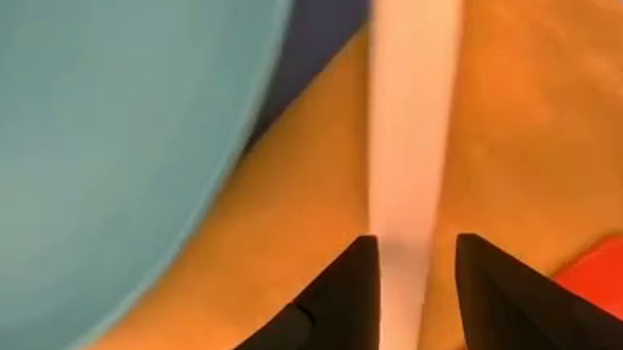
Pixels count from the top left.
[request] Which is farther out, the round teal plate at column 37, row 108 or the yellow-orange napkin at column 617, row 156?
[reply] the round teal plate
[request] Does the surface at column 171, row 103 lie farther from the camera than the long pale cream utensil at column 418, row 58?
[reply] yep
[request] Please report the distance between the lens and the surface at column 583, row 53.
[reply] 0.106 metres
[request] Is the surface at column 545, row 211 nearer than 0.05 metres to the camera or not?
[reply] nope
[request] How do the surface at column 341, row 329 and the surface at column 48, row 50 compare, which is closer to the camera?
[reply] the surface at column 341, row 329
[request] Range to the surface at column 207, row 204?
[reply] 0.139 metres
